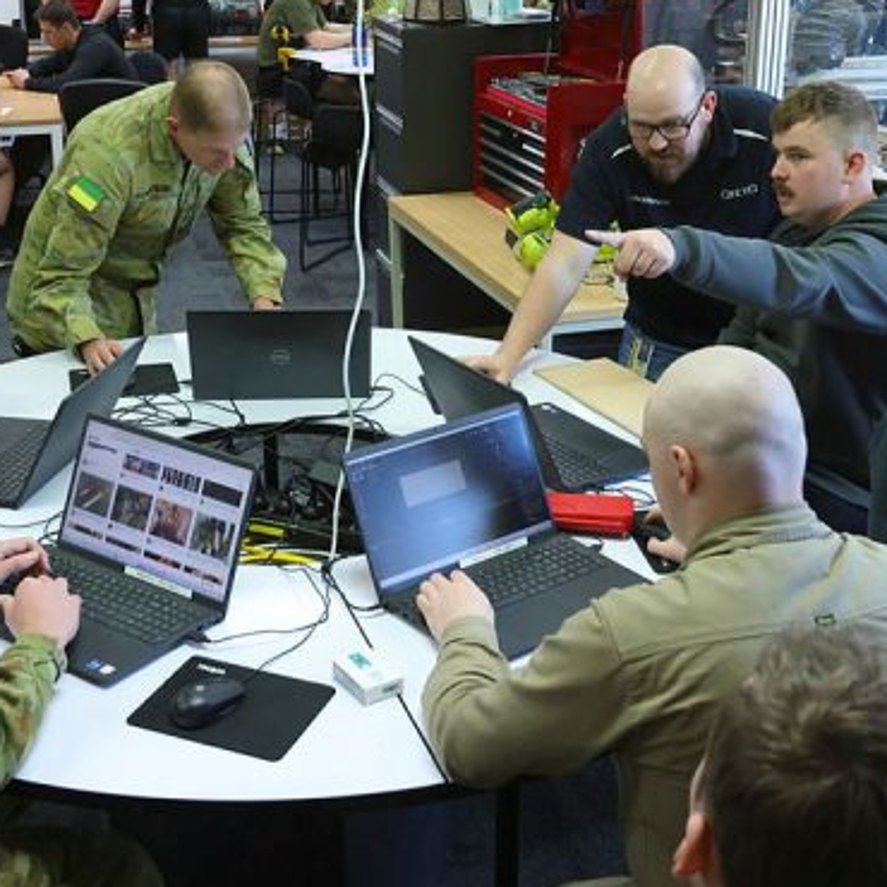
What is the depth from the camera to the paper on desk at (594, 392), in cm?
307.6
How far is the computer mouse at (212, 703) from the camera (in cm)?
190.7
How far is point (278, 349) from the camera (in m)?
2.912
